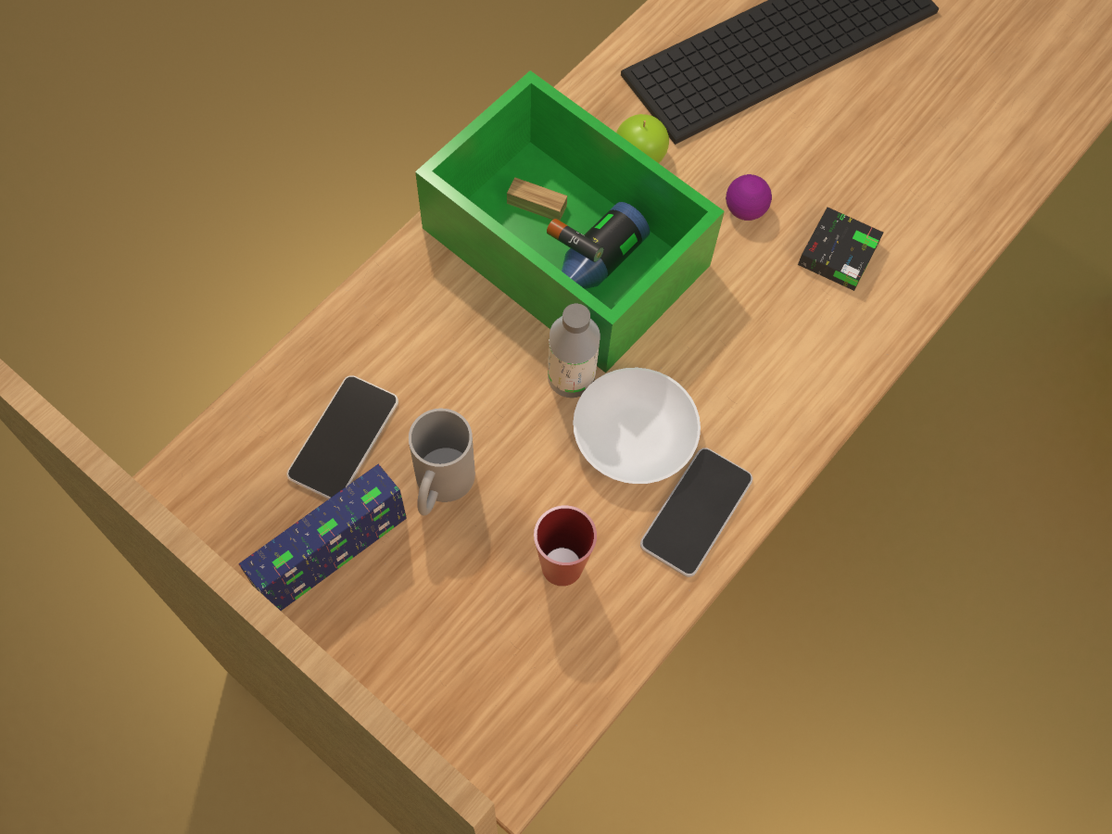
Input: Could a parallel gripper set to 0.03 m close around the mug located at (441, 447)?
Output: No
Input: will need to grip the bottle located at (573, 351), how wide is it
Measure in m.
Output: ~0.06 m
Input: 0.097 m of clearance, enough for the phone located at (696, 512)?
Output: Yes
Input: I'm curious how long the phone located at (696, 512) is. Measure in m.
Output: ~0.14 m
